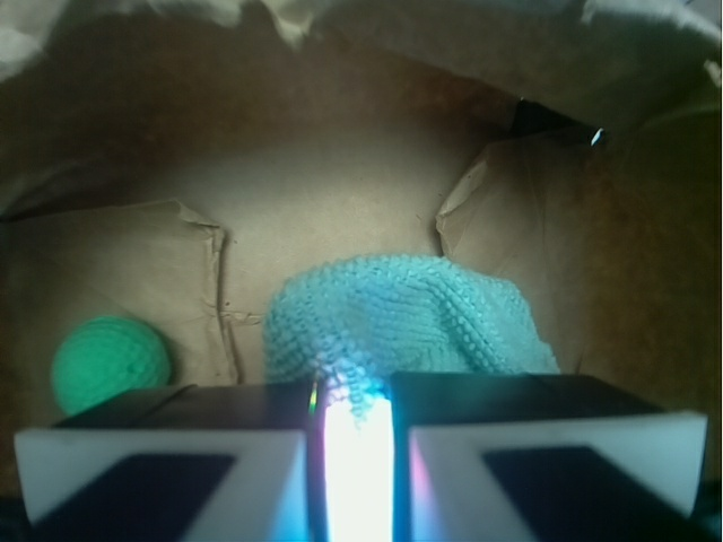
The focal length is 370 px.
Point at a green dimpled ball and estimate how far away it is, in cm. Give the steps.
Position in the image: (111, 356)
Opposite edges: (53, 377), (161, 341)
Span in the image = √((161 - 53)² + (377 - 341)²) = 114 px
True span ≈ 3.4 cm
Distance from the camera = focal length × true span / span in the image = 370 × 3.4 / 114 = 11.0 cm
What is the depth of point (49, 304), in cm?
13.0
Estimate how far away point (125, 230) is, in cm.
13.1
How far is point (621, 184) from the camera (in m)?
0.132
